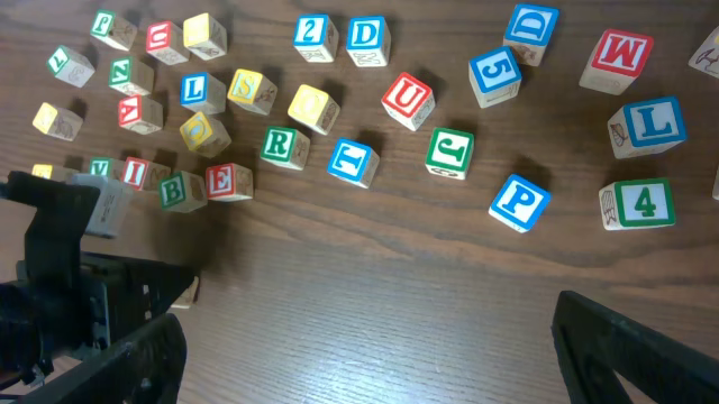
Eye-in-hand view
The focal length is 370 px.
(1) which direction should the robot hand go, and how much, to face the yellow-faced cube located at x=312, y=111 straight on
Give it in millimeters. Roughly is fine.
Solution: 38 to the left, then 11 up
(2) which direction should the robot hand go, and how much, to face the red-faced cube located at x=408, y=100 straight on
Give it in millimeters. Roughly is fine.
Solution: 39 to the right, then 24 up
(3) If we only count the gripper's forward direction, how far is the red-faced cube located at x=408, y=100 from the fingertips? Give it in millimeters. Roughly is fine. Just the number.
Solution: 220
(4) Along the approach direction, how far must the gripper still advance to reach the yellow-faced cube located at x=312, y=111? Give it in millimeters. Roughly is fine. Just the number.
Solution: 241
